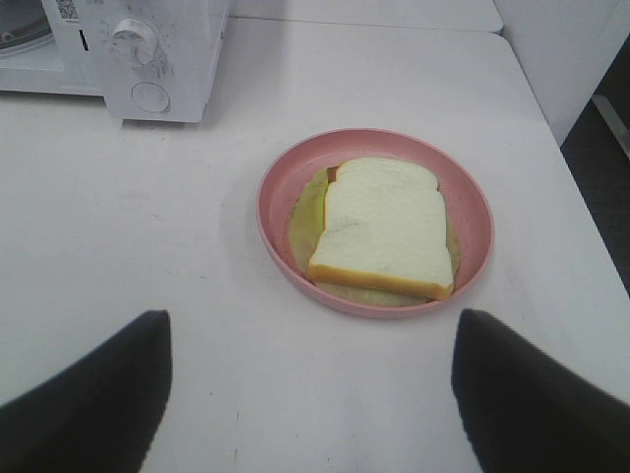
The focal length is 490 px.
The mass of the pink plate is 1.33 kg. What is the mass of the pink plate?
The mass of the pink plate is 1.33 kg.
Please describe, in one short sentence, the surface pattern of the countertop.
The countertop is plain and pale, without any bold pattern.
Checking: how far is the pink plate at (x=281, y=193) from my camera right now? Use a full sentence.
As far as I can tell, the pink plate at (x=281, y=193) is 46.3cm from the camera.
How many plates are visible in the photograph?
One plate.
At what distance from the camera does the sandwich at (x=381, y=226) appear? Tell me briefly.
The sandwich at (x=381, y=226) is at a depth of 39.4cm.
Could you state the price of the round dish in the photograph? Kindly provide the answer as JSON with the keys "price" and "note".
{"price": null, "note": "The price of the dish cannot be determined from the photograph."}
